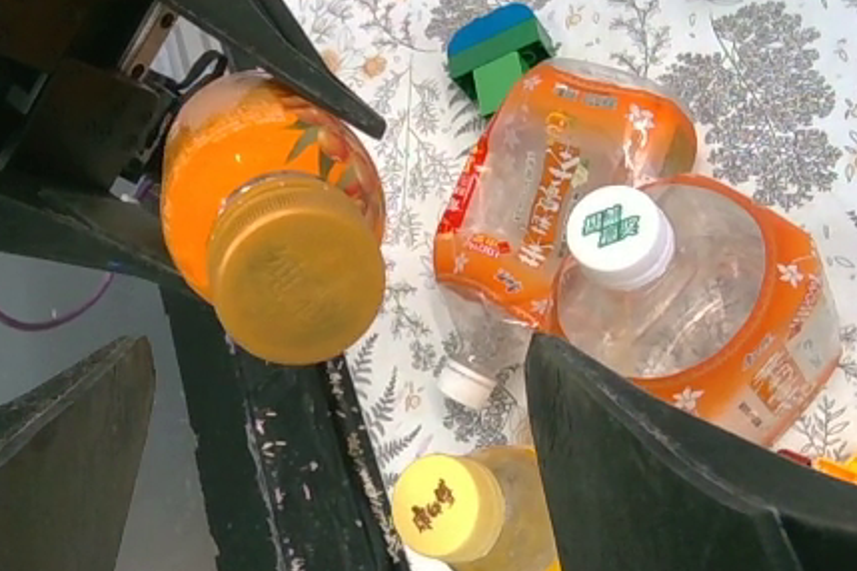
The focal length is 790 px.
- would the orange bottle located at (272, 200) be more than 3 in across
(yes/no)
- no
- Can the hand, opened 2 in, get around the white cap located at (618, 230)? (yes/no)
- yes
- gripper aperture needed for the yellow cap located at (294, 252)?
- about 1.5 in
- I need to know which of the orange bottle located at (272, 200) and the yellow bottle located at (472, 512) is farther from the camera.
- the yellow bottle
